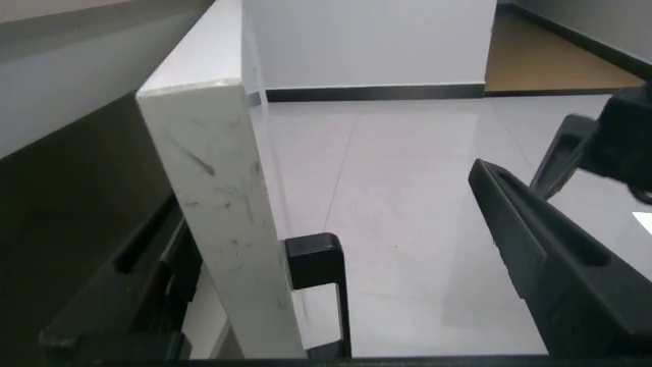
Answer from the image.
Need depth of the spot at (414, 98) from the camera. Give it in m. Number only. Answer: 1.79
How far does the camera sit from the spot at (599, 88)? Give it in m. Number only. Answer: 1.64
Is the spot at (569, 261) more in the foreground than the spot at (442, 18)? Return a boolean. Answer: true
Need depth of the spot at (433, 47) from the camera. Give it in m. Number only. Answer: 1.69
